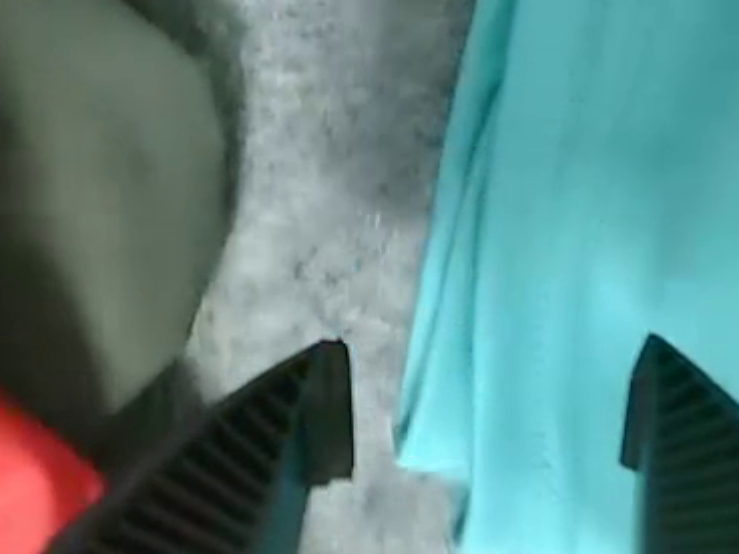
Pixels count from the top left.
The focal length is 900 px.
Not the pixel distance, the real one: how far is the surface at x=133, y=548 from the surface at x=290, y=526 (millimetres)? 23 mm
Report the depth value at the surface at x=368, y=175. (Unit: millimetres) 149 mm
How far does the camera sit from the surface at x=681, y=512 (millimetres)? 93 mm
Check whether the distance from the camera to the surface at x=290, y=526 is below 50 mm. Write 1 for yes and 0 for no. 0
Am I right that the surface at x=577, y=123 is closer to the camera than the surface at x=430, y=528, or not? Write 1 for yes and 0 for no. 1
Camera-to-surface at x=133, y=548 range (millimetres)? 93 mm
What is the distance between the surface at x=681, y=512 and the surface at x=430, y=528, measured point to point (millimetres)? 84 mm
What's the range from the camera to the surface at x=462, y=275 (millimetres)? 149 mm
